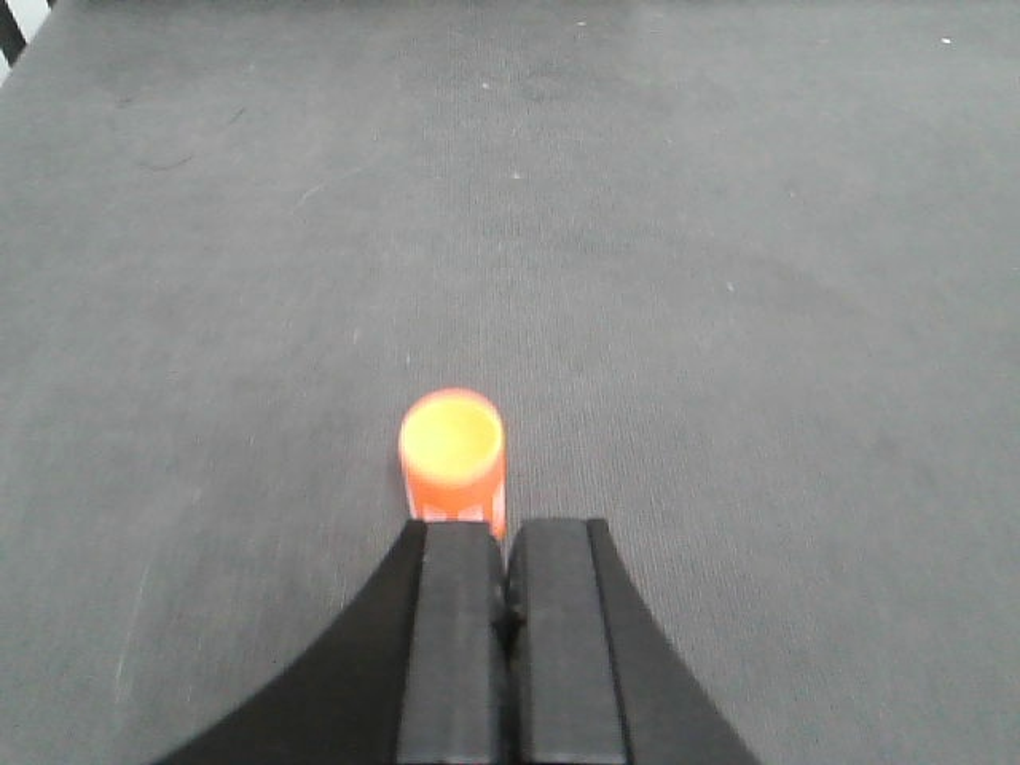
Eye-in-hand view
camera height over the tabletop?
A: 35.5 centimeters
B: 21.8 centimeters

A

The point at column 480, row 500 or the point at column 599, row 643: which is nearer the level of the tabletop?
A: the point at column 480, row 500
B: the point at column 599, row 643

A

